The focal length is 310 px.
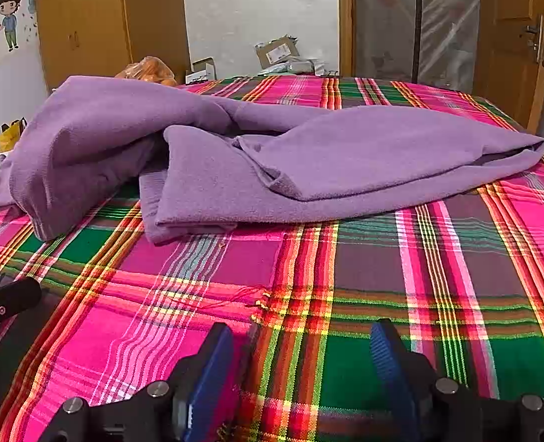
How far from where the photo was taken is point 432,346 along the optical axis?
0.11 meters

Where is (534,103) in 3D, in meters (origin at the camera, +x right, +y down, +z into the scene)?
(0.841, -0.420, 0.669)

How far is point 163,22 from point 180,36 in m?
0.20

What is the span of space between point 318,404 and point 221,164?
0.482 ft

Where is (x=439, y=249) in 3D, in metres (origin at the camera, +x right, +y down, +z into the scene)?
(0.096, 0.015, 0.157)

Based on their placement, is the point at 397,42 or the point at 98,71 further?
the point at 397,42

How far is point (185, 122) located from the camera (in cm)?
25.3

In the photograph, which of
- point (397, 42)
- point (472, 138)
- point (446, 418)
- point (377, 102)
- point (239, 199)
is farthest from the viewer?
point (397, 42)

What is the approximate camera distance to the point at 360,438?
0.08 metres

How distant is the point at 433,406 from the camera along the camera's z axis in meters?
0.06

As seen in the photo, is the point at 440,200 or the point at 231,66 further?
the point at 231,66

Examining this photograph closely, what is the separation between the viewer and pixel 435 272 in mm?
143

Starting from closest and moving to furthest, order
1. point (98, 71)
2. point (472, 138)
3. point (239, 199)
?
point (239, 199)
point (472, 138)
point (98, 71)

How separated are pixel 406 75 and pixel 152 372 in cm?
205.0

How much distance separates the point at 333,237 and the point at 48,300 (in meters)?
0.19

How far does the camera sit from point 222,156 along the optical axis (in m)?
0.20

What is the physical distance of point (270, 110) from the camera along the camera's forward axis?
29.1cm

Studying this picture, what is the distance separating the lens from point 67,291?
158 millimetres

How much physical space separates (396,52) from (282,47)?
730 millimetres

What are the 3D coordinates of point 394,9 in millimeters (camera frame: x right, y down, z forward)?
(698, -1321, 1426)

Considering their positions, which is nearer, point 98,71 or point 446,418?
point 446,418

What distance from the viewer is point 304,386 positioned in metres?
0.10

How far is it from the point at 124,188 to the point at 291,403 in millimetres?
234
